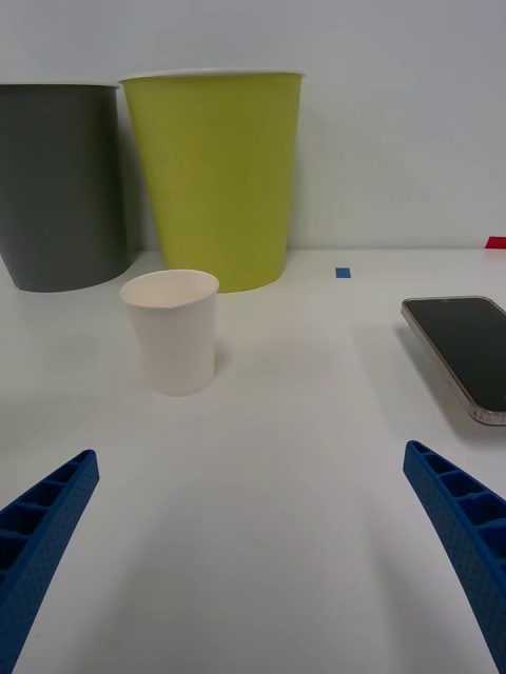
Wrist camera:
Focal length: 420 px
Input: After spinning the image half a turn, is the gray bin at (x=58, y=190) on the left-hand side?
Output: no
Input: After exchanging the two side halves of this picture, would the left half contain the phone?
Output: yes
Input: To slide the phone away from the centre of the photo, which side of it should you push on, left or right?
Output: left
